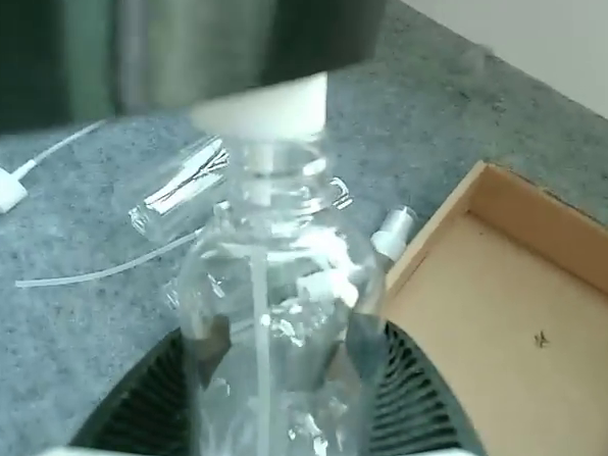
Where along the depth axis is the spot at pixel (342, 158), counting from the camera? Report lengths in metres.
0.32
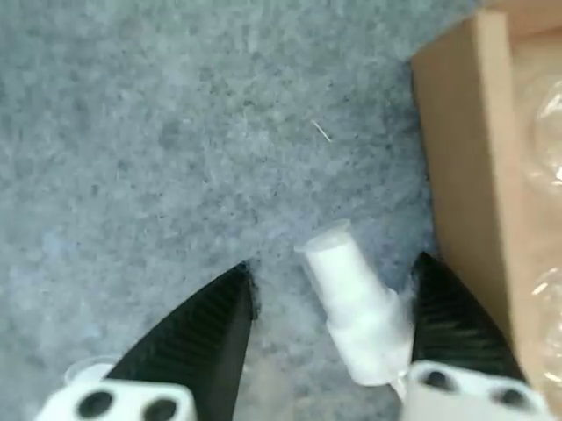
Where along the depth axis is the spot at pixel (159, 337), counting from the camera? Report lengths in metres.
0.09
